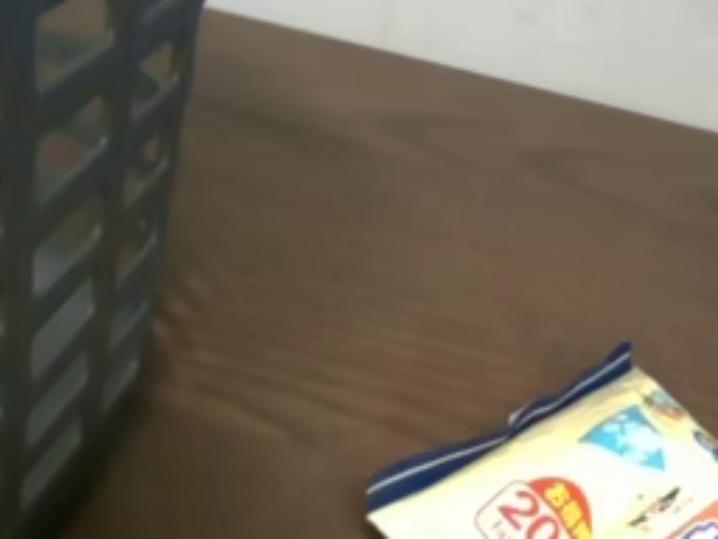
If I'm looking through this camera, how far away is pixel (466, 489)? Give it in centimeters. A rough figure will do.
27
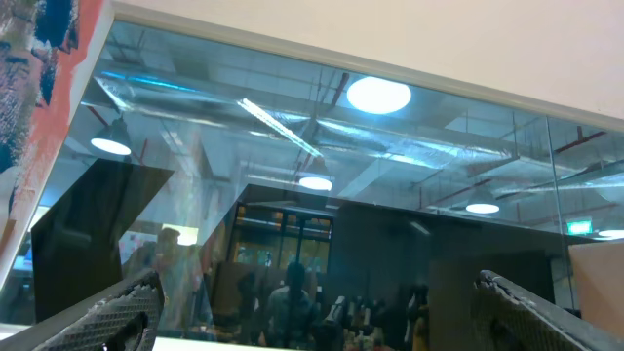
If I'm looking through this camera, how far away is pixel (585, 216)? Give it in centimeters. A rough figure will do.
123
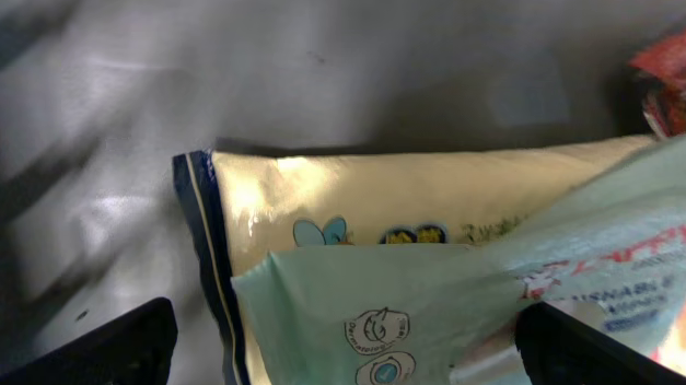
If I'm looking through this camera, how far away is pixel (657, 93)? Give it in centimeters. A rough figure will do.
11
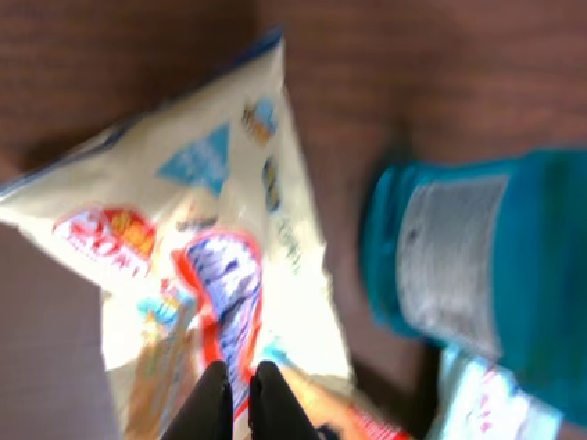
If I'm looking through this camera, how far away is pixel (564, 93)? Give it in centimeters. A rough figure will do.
26
